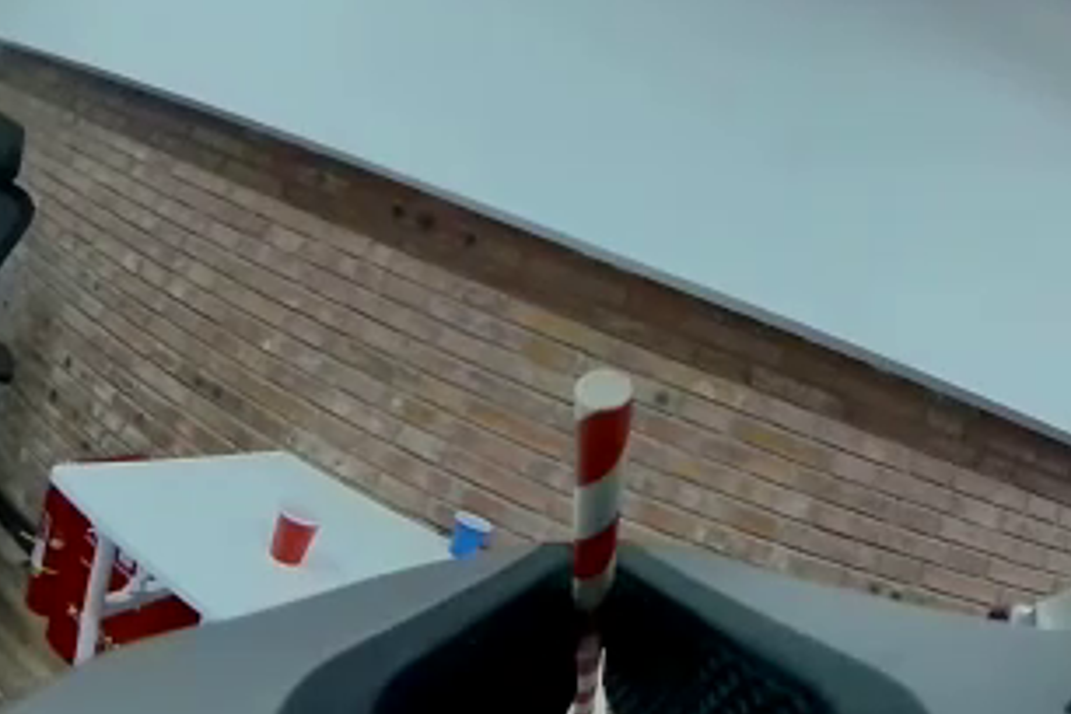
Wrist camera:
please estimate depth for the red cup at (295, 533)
0.670 m
